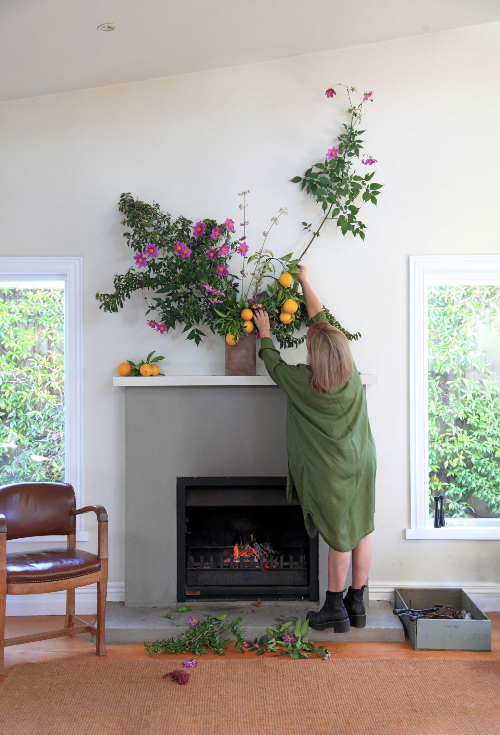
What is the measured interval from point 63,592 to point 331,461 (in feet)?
5.51

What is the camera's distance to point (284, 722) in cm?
221

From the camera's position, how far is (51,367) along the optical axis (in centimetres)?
336

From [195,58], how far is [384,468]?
7.85ft

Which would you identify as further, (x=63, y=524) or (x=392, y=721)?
(x=63, y=524)

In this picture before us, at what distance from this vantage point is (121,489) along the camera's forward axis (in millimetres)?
3258

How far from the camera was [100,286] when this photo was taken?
3254 millimetres

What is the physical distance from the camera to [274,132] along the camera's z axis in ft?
10.7

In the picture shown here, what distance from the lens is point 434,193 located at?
3.27 m

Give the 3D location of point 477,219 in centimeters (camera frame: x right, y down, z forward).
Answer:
(126, -82, 328)

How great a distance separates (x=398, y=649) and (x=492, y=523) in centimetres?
100

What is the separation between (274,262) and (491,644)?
2192 mm

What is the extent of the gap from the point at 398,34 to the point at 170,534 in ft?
9.64

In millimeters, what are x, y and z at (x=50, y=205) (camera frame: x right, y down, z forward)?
(-1085, -880, 3238)

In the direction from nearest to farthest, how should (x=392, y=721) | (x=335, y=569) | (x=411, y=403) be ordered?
(x=392, y=721) → (x=335, y=569) → (x=411, y=403)

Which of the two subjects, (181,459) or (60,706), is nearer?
(60,706)

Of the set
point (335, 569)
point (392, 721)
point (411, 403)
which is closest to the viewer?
point (392, 721)

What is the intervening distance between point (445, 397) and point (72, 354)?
2.12m

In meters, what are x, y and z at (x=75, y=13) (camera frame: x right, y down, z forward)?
(-0.72, -1.46, 2.45)

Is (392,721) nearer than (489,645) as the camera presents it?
Yes

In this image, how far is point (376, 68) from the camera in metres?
3.27

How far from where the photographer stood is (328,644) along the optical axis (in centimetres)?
284

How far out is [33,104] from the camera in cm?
323
